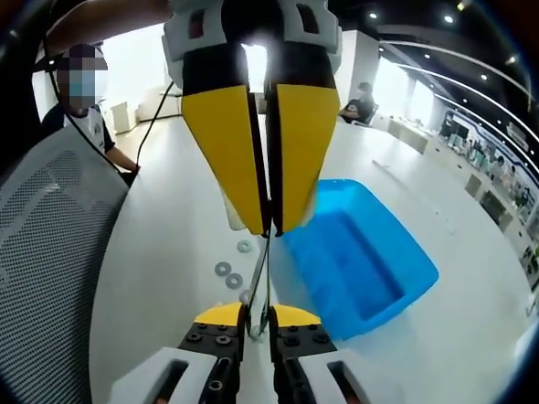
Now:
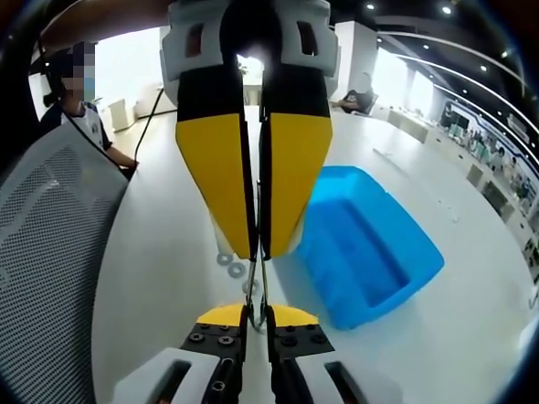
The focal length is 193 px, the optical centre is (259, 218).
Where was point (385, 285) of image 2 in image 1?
[380, 298]
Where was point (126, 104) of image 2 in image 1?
[128, 107]
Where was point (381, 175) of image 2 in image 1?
[379, 187]
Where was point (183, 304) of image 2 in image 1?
[181, 313]
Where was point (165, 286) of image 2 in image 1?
[164, 294]
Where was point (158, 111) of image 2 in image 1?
[161, 115]
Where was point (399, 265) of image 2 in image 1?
[394, 278]
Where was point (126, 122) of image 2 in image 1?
[128, 125]
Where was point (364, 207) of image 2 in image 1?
[362, 221]
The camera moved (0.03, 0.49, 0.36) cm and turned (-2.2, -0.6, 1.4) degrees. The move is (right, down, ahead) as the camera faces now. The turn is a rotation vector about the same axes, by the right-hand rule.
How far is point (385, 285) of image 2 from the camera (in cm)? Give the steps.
In image 1: (380, 298)
Lens distortion: too large to triangulate
Depth by eye: about 15.6 cm
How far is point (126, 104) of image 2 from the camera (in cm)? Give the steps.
In image 1: (128, 107)
Lens distortion: too large to triangulate
Depth by eye: about 261.1 cm
